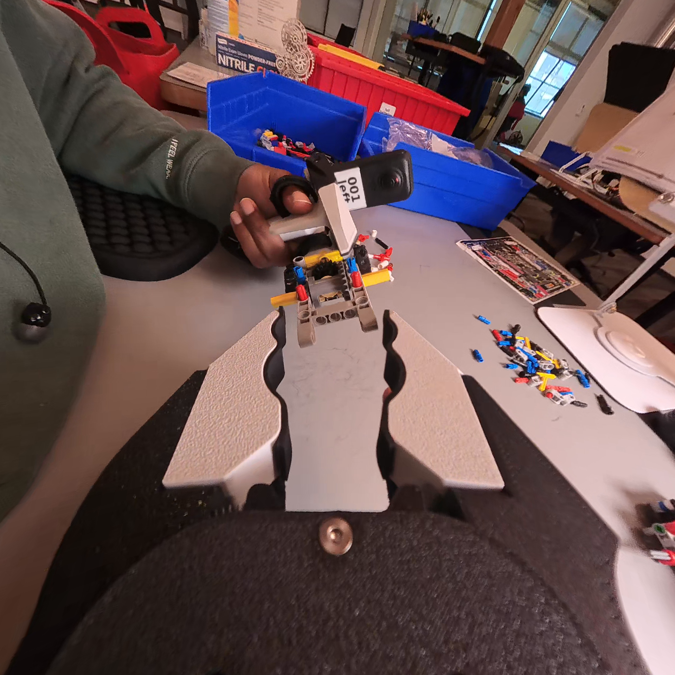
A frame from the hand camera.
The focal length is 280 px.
(1) Now determine: the point at (548, 24) or the point at (265, 22), which is farther from the camera?
Solution: The point at (548, 24).
(2) Estimate how far from the lens the point at (390, 332) is. In cm, please.
Solution: Around 12.3 centimetres.
(3) Could you estimate how far the point at (24, 321) is from the camera? In cm, please.
Solution: Around 15.6 centimetres.
